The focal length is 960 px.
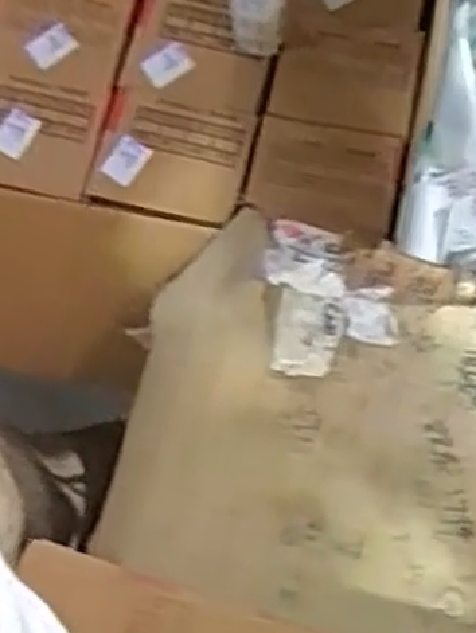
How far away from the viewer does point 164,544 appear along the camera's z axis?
2.394 feet

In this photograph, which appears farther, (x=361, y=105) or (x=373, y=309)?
(x=361, y=105)

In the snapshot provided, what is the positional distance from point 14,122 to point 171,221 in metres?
0.172

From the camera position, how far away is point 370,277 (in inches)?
29.13

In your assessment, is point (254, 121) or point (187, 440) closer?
point (187, 440)

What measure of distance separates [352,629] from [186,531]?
0.142m

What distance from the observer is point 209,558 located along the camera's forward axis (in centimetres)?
72.3

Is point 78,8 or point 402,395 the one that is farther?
point 78,8

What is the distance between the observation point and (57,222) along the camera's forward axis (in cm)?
84.9

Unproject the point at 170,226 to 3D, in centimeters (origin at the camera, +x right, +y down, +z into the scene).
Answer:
(-5.7, -7.7, 81.6)

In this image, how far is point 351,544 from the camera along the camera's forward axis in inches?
27.91

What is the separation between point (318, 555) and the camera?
70.9cm

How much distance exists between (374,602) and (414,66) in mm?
458

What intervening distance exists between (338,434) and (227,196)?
0.744ft

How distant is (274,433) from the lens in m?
0.729

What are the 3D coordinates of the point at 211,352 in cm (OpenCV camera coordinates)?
(-2.0, 2.8, 74.9)

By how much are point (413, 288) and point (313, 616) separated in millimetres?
256

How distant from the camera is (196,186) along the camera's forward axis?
820mm

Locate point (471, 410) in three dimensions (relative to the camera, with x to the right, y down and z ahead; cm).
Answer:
(17.8, 7.2, 72.0)

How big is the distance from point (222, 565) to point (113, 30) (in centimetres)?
48.1

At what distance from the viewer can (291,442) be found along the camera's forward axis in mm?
726
